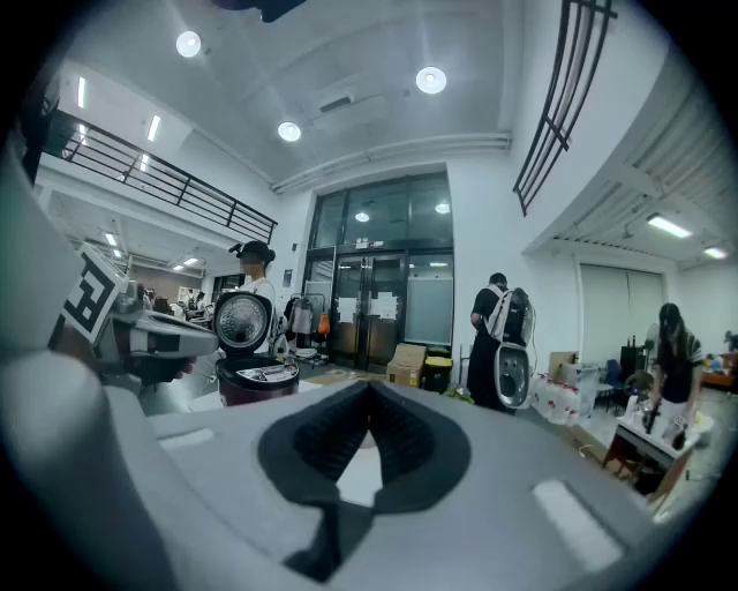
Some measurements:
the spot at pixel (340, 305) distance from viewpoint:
381.3 cm
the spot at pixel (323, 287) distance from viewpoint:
407.6 cm
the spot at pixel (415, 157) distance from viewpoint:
325.5 cm
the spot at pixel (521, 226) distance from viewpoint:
219.3 cm
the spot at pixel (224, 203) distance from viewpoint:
308.7 cm
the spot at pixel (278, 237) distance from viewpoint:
448.5 cm
